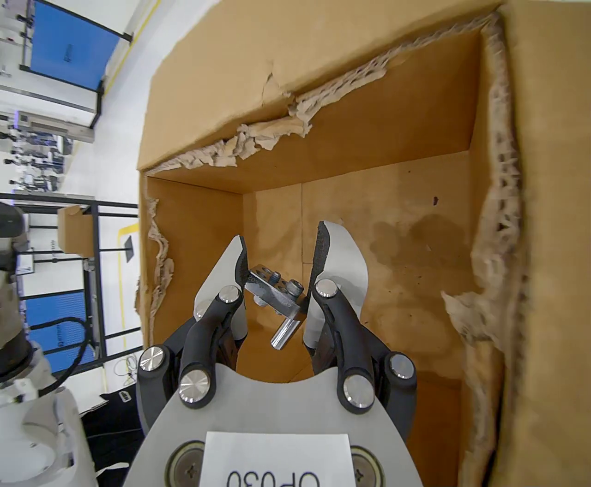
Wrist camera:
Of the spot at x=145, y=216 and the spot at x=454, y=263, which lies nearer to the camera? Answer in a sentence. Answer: The spot at x=454, y=263 is closer.
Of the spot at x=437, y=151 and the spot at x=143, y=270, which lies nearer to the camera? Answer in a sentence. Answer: The spot at x=437, y=151 is closer.
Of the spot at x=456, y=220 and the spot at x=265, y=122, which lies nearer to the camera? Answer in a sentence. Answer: The spot at x=265, y=122 is closer.
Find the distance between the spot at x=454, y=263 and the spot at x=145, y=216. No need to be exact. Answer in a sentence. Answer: It's about 32 centimeters.
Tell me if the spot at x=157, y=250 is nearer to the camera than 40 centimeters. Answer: Yep
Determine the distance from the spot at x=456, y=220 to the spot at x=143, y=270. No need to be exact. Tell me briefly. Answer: 32 centimeters
